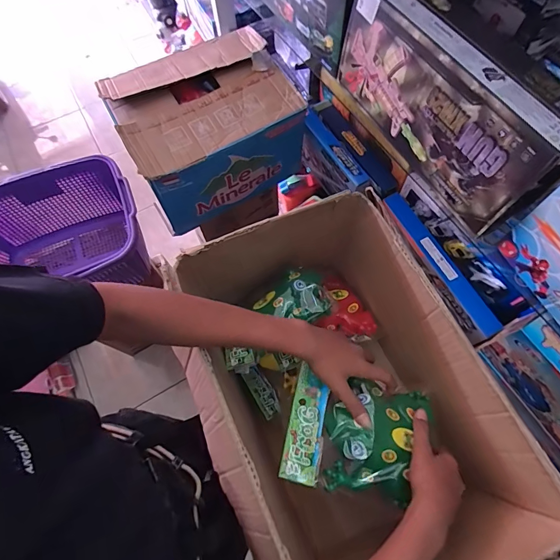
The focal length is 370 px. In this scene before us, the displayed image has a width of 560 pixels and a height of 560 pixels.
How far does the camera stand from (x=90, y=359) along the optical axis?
134.4 cm

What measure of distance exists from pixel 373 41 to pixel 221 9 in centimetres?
69.8

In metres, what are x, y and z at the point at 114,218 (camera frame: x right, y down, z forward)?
(-0.450, -0.172, 0.977)

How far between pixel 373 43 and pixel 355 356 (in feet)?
1.741

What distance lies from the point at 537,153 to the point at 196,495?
611 millimetres

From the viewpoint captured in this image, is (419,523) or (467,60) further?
(467,60)

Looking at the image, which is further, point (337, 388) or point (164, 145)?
point (164, 145)

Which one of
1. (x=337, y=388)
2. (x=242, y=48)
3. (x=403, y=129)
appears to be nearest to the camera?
(x=337, y=388)

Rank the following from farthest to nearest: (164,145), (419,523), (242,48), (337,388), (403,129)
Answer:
(242,48) → (164,145) → (403,129) → (337,388) → (419,523)

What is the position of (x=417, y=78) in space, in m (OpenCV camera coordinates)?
(0.222, -0.326, 0.562)

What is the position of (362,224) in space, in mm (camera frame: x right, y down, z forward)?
(131, -90, 575)

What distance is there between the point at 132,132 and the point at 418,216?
2.130 feet

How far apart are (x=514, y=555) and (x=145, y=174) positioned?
2.493 feet

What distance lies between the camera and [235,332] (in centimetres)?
43.7

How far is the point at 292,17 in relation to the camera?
0.783 meters

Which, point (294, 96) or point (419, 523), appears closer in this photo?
point (419, 523)

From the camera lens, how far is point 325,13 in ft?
2.210

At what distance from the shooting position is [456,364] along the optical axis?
0.498 meters

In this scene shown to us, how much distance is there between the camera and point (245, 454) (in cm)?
42.2

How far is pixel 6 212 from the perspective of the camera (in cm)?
85.4

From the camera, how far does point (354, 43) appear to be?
25.48 inches

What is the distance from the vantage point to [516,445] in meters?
0.441

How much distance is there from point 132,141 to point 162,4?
4.601ft
